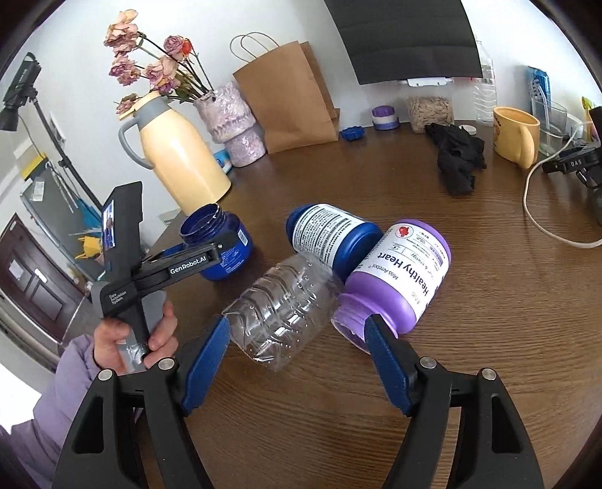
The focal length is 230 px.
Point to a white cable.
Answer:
(526,209)

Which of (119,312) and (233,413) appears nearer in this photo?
(119,312)

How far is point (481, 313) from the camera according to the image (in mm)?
144

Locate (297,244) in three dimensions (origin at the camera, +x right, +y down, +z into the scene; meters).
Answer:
(0.000, -0.009, 0.217)

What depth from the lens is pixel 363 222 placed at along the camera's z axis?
0.184 m

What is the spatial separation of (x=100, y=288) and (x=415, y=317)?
9.13 inches

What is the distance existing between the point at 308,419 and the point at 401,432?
7.2cm

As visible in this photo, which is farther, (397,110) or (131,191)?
(397,110)

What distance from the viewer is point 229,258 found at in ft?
0.882

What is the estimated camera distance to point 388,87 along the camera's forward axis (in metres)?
0.396

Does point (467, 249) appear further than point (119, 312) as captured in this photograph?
Yes

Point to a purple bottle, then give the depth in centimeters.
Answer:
(398, 278), 13.7 centimeters

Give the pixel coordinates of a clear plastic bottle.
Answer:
[282, 316]

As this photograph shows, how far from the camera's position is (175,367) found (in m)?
0.067

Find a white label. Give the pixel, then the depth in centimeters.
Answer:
(330, 237), 18.6 centimeters

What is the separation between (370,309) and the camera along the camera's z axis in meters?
0.135

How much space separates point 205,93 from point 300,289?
0.549 m

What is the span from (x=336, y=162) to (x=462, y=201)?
0.804 feet

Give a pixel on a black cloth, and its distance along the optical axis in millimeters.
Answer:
(455, 154), 244 millimeters

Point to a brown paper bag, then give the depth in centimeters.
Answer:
(293,98), 44.1 centimeters

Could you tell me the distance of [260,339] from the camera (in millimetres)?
154

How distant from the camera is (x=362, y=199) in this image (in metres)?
0.302

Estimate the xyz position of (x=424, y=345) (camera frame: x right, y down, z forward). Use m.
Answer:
(0.100, 0.072, 0.152)
